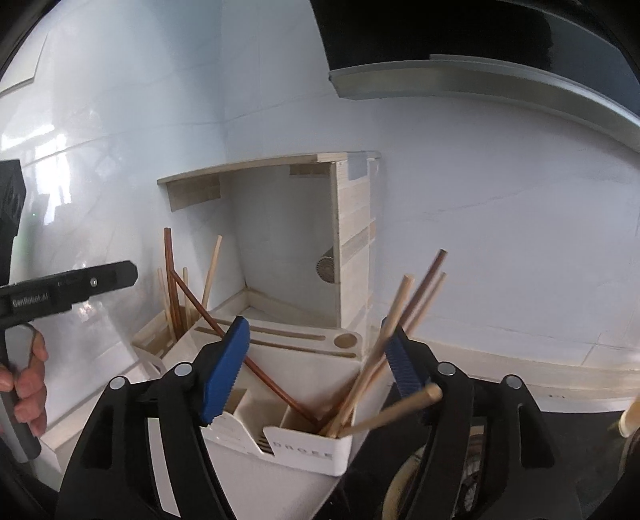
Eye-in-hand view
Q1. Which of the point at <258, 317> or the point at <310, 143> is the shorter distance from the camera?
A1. The point at <310, 143>

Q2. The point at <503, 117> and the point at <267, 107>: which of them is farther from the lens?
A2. The point at <267, 107>

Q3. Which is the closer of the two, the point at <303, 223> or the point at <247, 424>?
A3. The point at <247, 424>

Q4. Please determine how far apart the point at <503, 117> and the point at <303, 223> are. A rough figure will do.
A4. Approx. 32 cm

